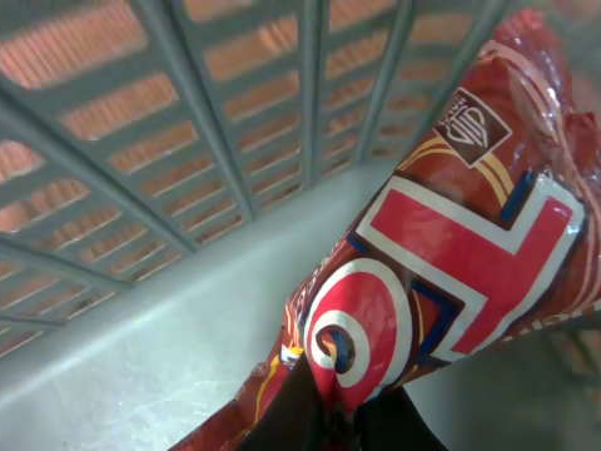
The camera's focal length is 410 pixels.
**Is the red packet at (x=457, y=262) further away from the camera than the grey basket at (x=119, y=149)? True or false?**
False.

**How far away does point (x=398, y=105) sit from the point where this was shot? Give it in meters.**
0.184 m.

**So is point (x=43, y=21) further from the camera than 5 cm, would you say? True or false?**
True.

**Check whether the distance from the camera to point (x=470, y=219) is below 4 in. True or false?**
True.

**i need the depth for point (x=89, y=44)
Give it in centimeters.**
8.4 cm.

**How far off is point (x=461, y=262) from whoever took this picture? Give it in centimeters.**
7.6 cm.

